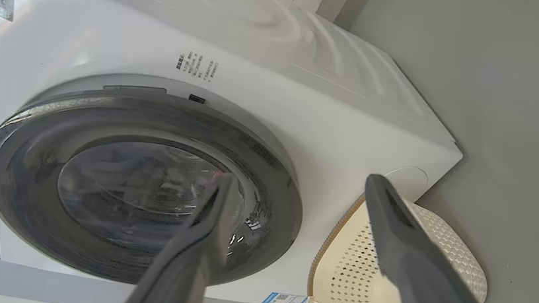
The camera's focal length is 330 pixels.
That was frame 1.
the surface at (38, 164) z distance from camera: 46.1 cm
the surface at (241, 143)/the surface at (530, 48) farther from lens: The surface at (530, 48)
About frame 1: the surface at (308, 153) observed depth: 50.7 cm
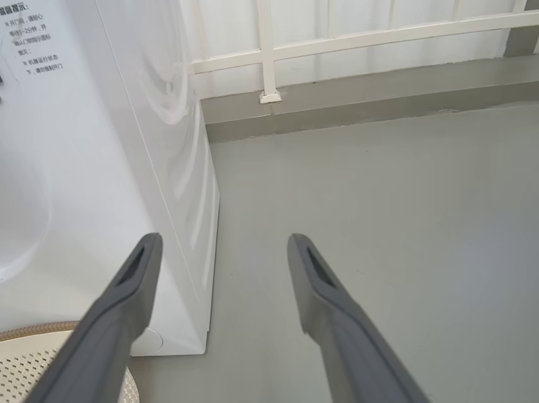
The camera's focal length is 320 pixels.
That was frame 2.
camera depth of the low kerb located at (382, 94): 111.3 cm
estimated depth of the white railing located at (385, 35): 111.3 cm
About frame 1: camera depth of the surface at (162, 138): 45.1 cm
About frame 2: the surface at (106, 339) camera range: 6.2 cm
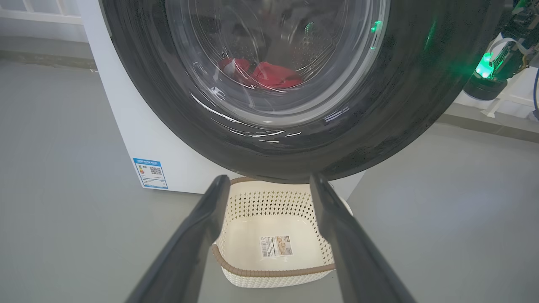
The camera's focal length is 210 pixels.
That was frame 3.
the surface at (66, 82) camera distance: 83.1 cm
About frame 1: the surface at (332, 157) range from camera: 51.5 cm
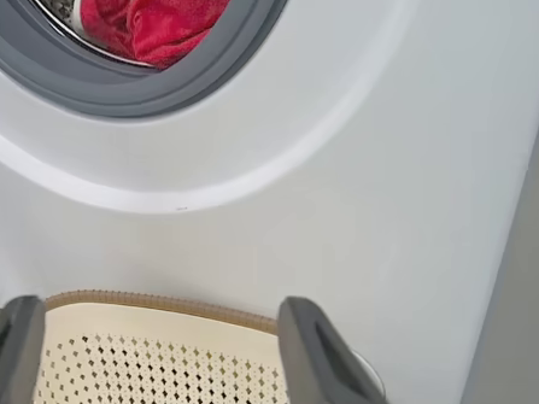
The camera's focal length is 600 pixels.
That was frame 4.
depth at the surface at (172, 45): 49.0 cm
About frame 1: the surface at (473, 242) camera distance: 49.5 cm
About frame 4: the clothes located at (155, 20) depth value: 49.4 cm
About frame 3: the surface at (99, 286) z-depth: 38.2 cm
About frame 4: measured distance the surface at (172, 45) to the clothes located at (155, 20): 2.7 cm
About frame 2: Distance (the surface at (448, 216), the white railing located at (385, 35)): 68.4 cm
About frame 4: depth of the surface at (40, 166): 51.7 cm
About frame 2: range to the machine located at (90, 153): 25.2 cm
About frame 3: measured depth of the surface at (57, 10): 89.9 cm
